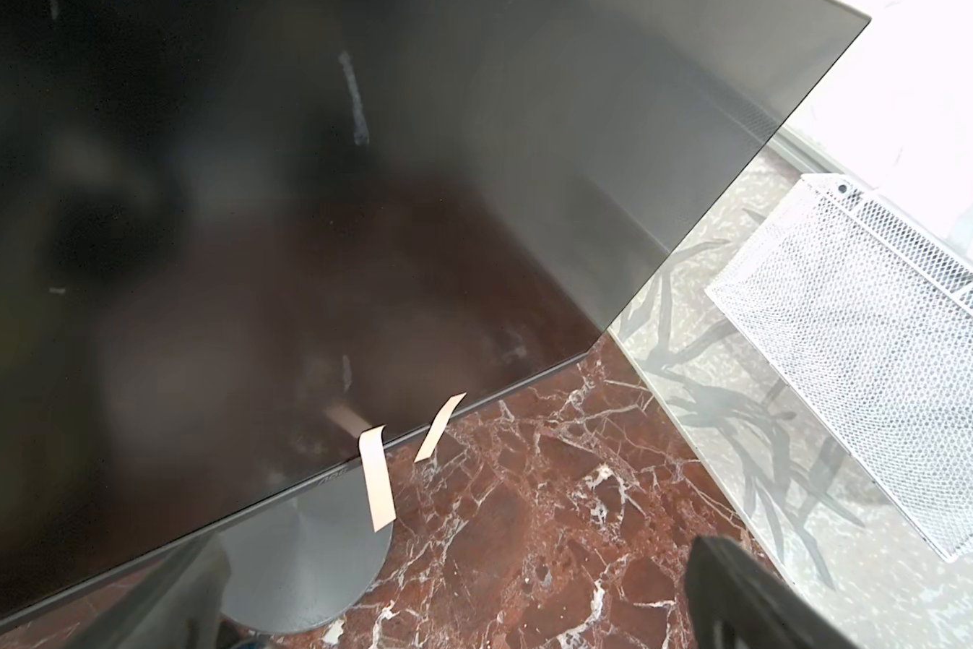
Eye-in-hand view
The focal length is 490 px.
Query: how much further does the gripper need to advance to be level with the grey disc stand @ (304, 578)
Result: 23.2 cm or so.
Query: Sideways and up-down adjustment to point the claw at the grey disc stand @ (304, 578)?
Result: Move the gripper 14.3 cm left and 35.0 cm down.
